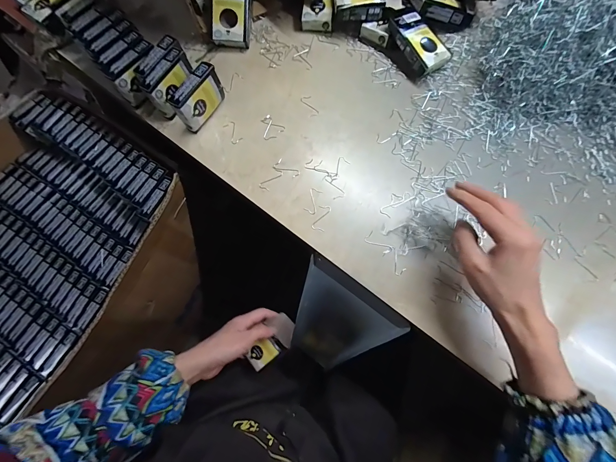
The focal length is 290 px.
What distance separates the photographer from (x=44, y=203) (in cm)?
53.4

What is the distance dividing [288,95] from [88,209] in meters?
0.403

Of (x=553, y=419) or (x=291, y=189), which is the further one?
(x=291, y=189)

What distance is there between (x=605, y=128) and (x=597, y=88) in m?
0.060

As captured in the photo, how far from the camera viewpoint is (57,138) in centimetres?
50.8

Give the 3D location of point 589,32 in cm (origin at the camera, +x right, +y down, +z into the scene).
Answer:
(32.9, -23.1, 34.0)

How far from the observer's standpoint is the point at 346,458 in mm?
460

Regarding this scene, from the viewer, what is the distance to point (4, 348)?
447 millimetres

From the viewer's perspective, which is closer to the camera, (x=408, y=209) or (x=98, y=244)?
(x=408, y=209)

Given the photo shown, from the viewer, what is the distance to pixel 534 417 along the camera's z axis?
239 mm

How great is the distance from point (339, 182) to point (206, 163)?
0.598ft

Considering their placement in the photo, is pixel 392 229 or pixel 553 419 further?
pixel 392 229

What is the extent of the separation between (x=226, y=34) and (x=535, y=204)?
1.617ft

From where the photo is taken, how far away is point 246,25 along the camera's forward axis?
0.430m

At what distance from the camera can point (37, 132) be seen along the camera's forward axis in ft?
1.730

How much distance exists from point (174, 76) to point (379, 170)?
30.1cm

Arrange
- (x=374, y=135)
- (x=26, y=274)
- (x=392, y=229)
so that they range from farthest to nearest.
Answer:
1. (x=26, y=274)
2. (x=374, y=135)
3. (x=392, y=229)

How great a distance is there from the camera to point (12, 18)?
1.613 ft

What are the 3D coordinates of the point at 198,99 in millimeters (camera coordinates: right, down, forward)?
(-143, -172, 382)

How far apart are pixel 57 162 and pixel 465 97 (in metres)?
0.721

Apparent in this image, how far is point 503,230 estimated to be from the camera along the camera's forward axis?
10.28 inches

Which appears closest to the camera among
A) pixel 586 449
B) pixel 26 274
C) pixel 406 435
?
pixel 586 449

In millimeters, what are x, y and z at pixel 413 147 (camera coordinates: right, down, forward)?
(146, -116, 404)
